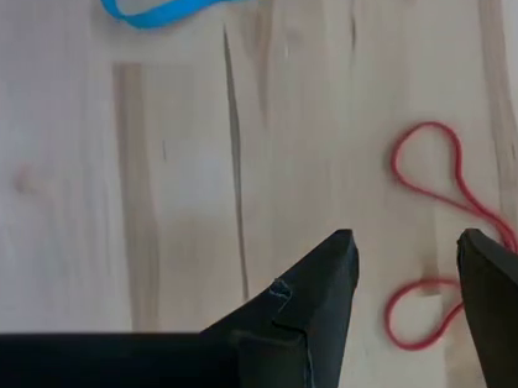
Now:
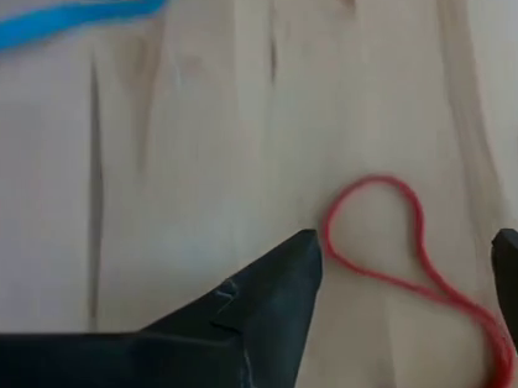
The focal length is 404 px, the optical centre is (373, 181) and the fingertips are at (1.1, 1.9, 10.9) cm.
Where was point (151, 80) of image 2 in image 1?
[266, 47]
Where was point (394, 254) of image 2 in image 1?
[440, 179]
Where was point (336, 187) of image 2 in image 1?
[399, 130]
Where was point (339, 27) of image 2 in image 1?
[402, 6]
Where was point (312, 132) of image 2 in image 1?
[382, 89]
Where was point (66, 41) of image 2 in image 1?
[205, 16]
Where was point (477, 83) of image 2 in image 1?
[505, 51]
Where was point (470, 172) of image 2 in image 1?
[496, 120]
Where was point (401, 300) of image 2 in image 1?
[444, 210]
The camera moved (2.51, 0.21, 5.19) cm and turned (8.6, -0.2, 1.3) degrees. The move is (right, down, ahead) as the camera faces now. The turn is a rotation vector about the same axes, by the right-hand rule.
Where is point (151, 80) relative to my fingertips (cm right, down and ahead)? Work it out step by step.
In image 1: (266, 47)
Lens distortion: small
Without the rotation = (266, 47) rotated by (-8.6, 0.2, -1.3) degrees = (269, 114)
Disparity in x = 269 - 151 = 118 px
Pixels from centre = 269 - 373 = -104 px
Depth = (focal length * move right - pixels from centre * move ahead) / disparity = (404 * 2.51 - (-104) * 5.19) / 118 = (1014.04 - (-539.76)) / 118 = 1553.8 / 118 = 13.2 cm
Right of the camera = (x - centre x) * depth / focal length = (151 - 373) * 13.2 / 404 = -7.3 cm
Down from the camera = (y - centre y) * depth / focal length = (80 - 181) * 13.2 / 404 = -3.3 cm
Offset = (right, down, depth) - fingertips = (-7.3, -3.3, 13.2) - (1.1, 1.9, 10.9) = (-8.4, -5.2, 2.3) cm
Between the fingers? no
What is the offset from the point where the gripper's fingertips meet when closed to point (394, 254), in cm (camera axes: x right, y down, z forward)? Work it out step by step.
In image 1: (440, 179)
Lens distortion: small
Without the rotation = (440, 179) rotated by (-8.6, 0.2, -1.3) degrees = (443, 239)
Disparity in x = 443 - 394 = 49 px
Pixels from centre = 443 - 373 = 70 px
Depth = (focal length * move right - pixels from centre * move ahead) / disparity = (404 * 2.51 - 70 * 5.19) / 49 = (1014.04 - 363.3) / 49 = 650.74 / 49 = 13.3 cm
Right of the camera = (x - centre x) * depth / focal length = (394 - 373) * 13.3 / 404 = 0.7 cm
Down from the camera = (y - centre y) * depth / focal length = (254 - 181) * 13.3 / 404 = 2.4 cm
Offset = (right, down, depth) - fingertips = (0.7, 2.4, 13.3) - (1.1, 1.9, 10.9) = (-0.4, 0.5, 2.4) cm
Between the fingers? no
